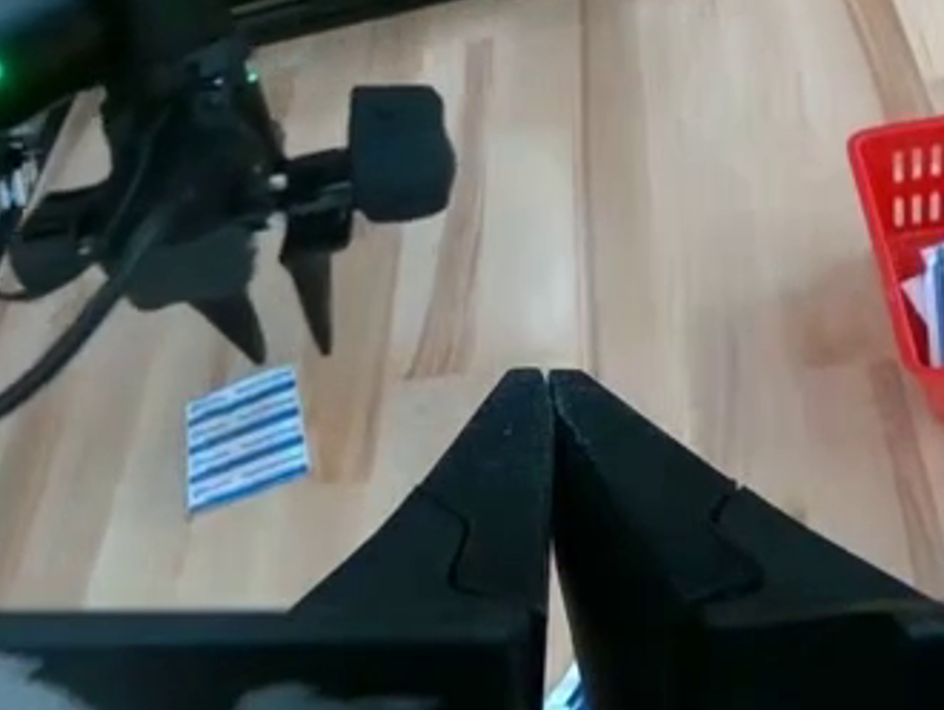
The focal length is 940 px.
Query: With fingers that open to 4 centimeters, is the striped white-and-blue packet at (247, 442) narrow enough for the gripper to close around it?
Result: no
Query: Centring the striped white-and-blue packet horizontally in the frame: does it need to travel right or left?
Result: right
